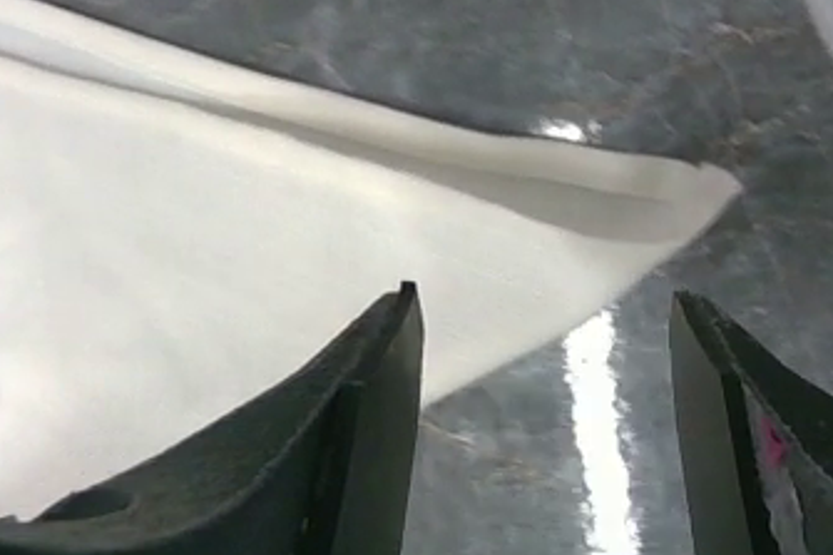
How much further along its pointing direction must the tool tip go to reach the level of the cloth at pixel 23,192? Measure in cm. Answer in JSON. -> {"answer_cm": 8.3}
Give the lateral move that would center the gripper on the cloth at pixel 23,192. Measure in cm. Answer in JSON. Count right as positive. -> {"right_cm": -13.9}
